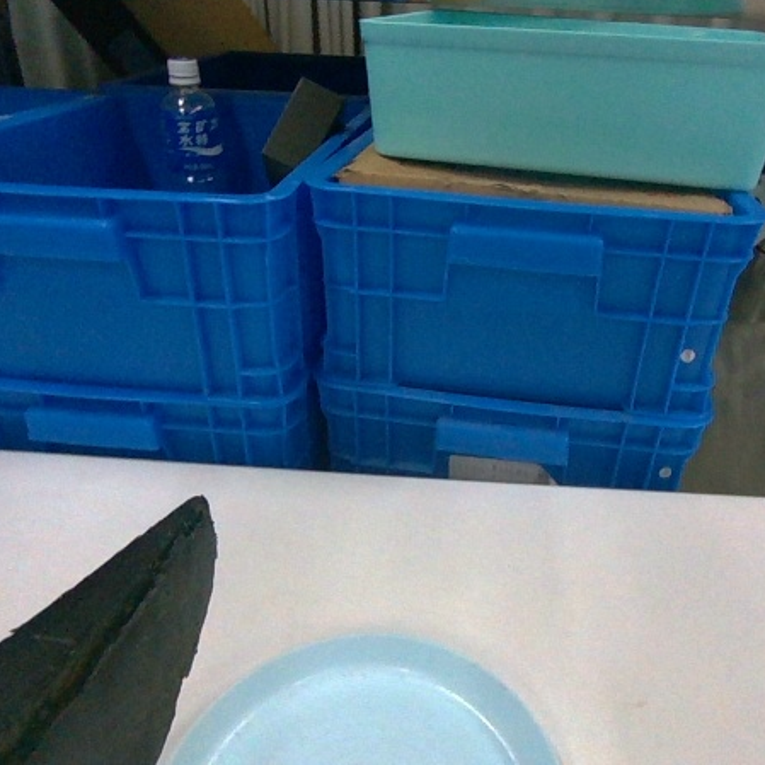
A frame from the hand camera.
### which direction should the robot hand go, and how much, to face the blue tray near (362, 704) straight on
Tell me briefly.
About 5.0 cm left and 25.8 cm down.

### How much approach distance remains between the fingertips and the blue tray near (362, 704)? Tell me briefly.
That'd be 14.2 cm.

